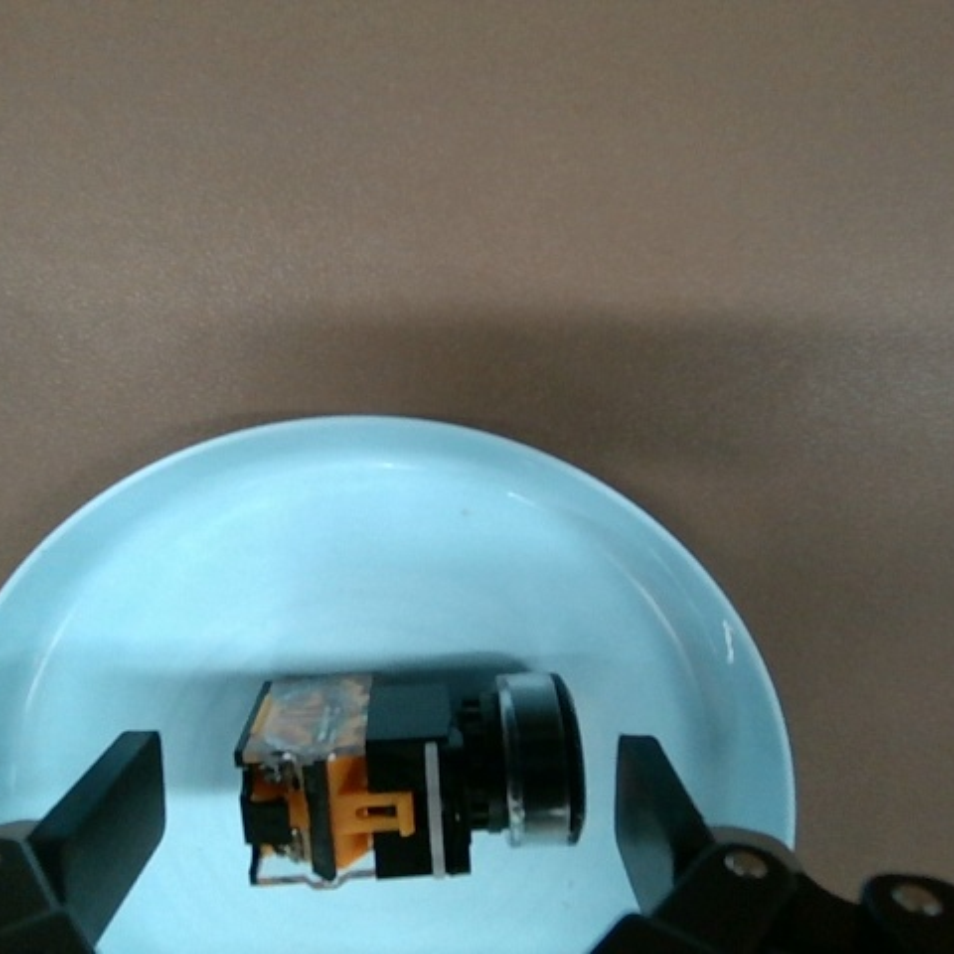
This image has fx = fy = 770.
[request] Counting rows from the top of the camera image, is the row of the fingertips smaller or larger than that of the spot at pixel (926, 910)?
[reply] The row number is smaller for the fingertips.
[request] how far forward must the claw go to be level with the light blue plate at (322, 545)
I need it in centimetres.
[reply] It's 0.7 cm.
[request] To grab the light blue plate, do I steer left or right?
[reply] The answer is left.
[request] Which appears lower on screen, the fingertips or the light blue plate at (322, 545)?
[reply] In the photo, the fingertips appear lower than the light blue plate at (322, 545).
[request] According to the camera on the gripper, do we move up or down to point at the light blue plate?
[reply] It has to go up to point at the light blue plate.
